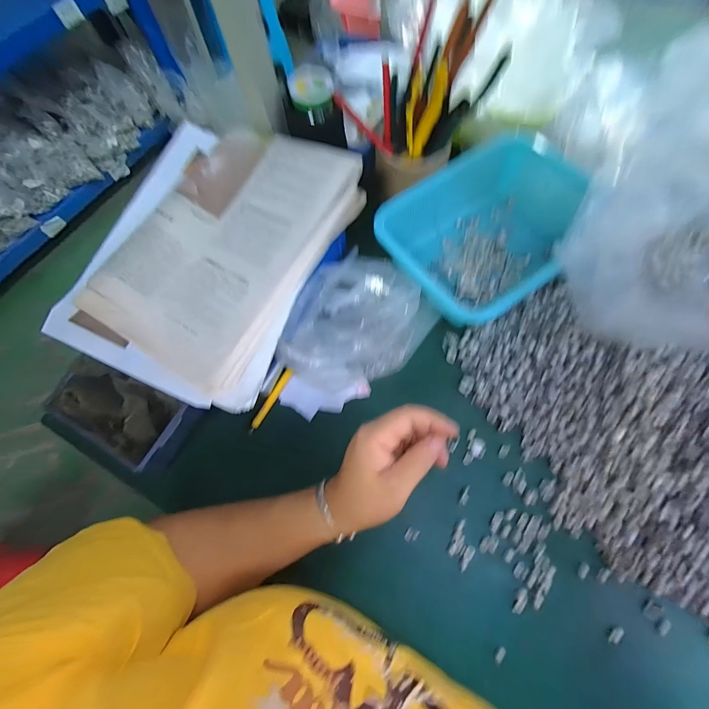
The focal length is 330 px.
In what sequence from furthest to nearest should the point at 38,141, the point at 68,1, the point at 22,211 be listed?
1. the point at 22,211
2. the point at 38,141
3. the point at 68,1

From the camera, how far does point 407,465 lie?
0.830ft

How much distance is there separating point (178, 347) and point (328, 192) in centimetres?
21.9

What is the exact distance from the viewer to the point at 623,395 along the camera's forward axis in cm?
32.5

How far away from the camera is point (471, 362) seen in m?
0.400

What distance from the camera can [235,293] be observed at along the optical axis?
32.9cm

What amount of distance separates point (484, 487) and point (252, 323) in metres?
0.297

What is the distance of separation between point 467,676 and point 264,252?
443 mm

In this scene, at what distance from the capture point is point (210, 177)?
37.4 centimetres

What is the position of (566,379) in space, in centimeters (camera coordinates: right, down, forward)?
(23.2, 2.7, 35.8)

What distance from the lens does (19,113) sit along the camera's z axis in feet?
3.710

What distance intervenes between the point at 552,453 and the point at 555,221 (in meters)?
0.329

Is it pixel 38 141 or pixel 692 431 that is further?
pixel 38 141

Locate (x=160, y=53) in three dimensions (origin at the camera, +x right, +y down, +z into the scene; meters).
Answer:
(-0.761, -1.182, 1.283)

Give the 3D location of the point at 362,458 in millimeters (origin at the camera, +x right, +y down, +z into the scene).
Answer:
(6, 80, 251)

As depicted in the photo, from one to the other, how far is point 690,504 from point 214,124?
1.940 metres

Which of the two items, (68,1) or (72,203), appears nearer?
(68,1)

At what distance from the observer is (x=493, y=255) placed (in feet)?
1.489

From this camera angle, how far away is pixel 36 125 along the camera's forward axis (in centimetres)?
117.4

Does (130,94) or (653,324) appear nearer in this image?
(653,324)

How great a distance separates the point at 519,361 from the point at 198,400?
1.141 ft

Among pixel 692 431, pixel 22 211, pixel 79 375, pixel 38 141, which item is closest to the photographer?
pixel 692 431

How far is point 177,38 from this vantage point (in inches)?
50.30
